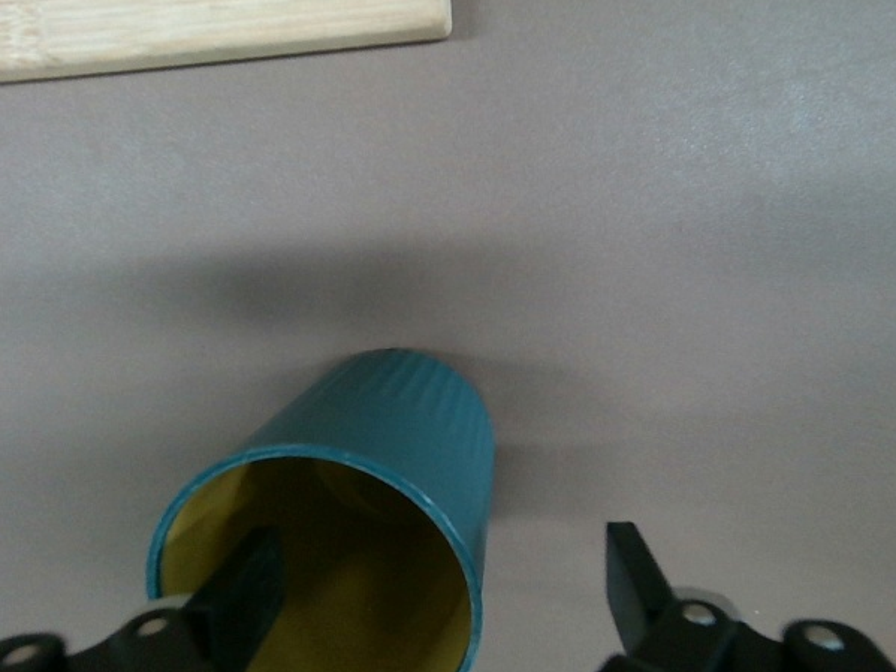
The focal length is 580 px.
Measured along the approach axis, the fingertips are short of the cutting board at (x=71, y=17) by 26 mm.
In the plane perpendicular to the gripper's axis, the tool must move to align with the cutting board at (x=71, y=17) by 112 mm left and 150 mm up.
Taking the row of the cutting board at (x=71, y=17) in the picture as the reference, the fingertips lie below it.
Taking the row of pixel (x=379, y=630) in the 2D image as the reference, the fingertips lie above it.
